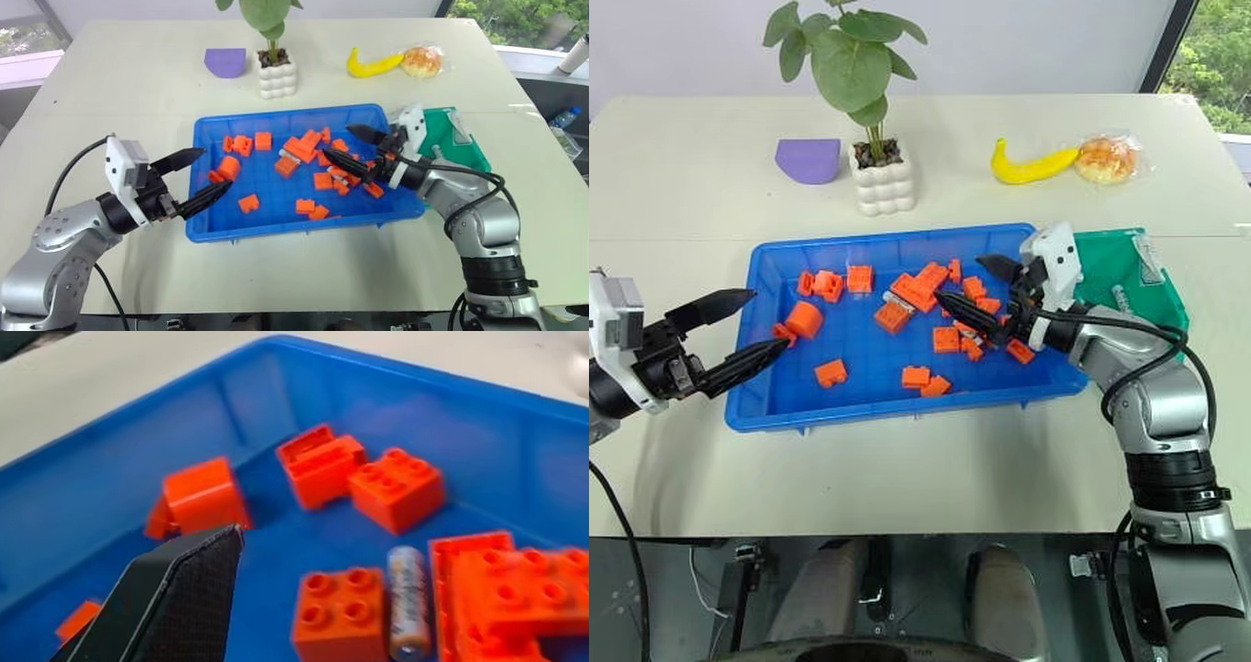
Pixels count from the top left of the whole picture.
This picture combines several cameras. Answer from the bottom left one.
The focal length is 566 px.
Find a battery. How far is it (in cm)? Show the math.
Pixel: (403, 601)
Opposite edges: (390, 605), (425, 603)
Size in the image = sqrt((425 - 390)**2 + (605 - 603)**2) = 35 px
Real size ~ 1.3 cm
Depth = focal length * real size / size in the image = 566 * 1.3 / 35 = 21.0 cm
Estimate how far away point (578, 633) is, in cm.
18.5
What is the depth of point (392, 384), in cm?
25.0
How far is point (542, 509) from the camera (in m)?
0.218
